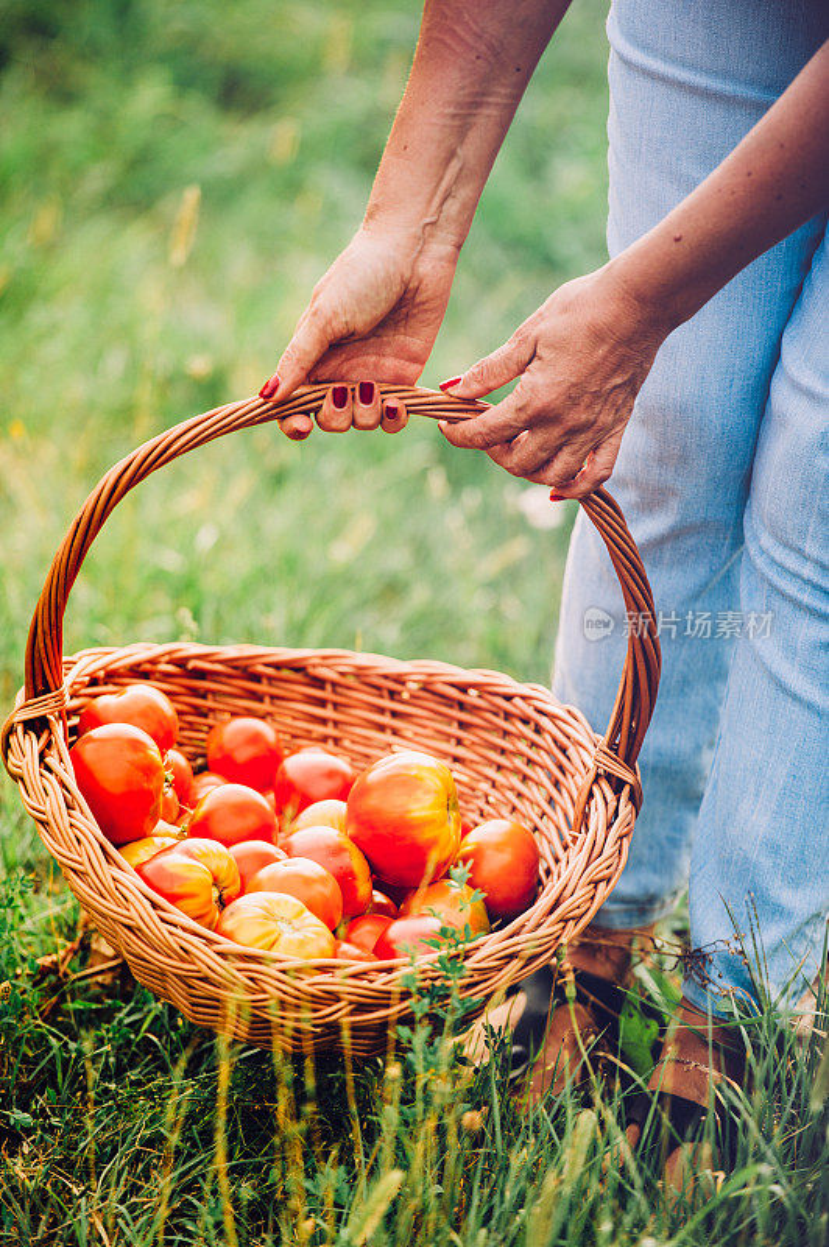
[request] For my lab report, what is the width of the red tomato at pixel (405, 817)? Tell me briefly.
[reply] About 8.4 cm across.
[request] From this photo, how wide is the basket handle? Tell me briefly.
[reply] I'd say 35.2 cm.
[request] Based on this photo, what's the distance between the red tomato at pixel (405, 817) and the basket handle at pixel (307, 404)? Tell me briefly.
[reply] I'd say 26.1 cm.
